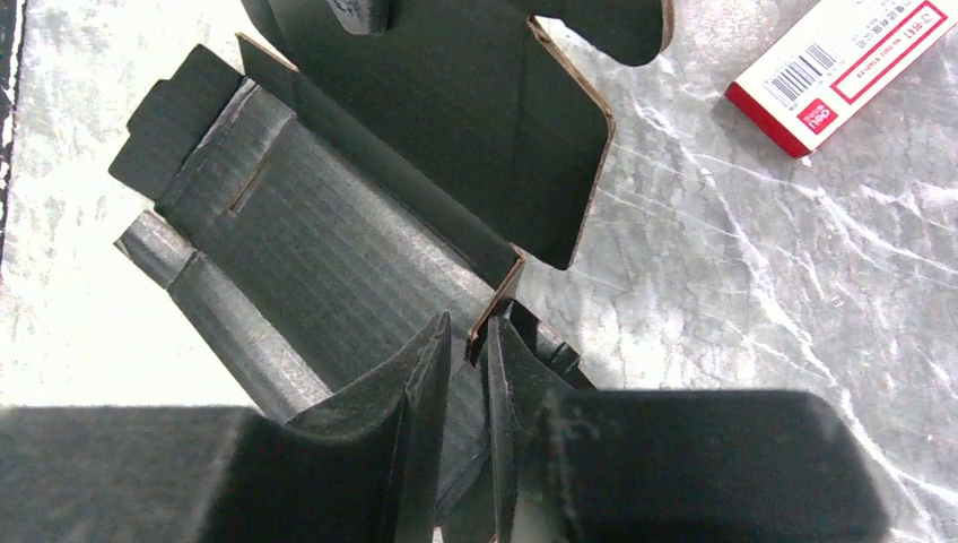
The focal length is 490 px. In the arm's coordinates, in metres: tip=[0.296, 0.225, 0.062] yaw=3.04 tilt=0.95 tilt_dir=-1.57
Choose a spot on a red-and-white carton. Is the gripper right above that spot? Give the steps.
Red-and-white carton: pixel (842, 68)
Spot straight below the gripper: (493, 323)
Offset right in the picture ~ 0.127 m
Offset up in the picture ~ 0.091 m
Picture right, in the arm's axes = (cos(yaw), sin(yaw)) = (cos(3.04), sin(3.04)) = (-0.995, 0.101)
Picture up, in the arm's axes = (-sin(yaw), cos(yaw)) = (-0.101, -0.995)
Move = offset right * picture right + offset up * picture up = 0.127 * (-0.995, 0.101) + 0.091 * (-0.101, -0.995) = (-0.136, -0.078) m
Target = tip + move = (0.296, 0.225) + (-0.136, -0.078) = (0.160, 0.147) m
Distance to move = sqrt((-0.136)**2 + (-0.078)**2) = 0.157 m
Lined up (within 0.02 m)? 0.157 >= 0.02, so no
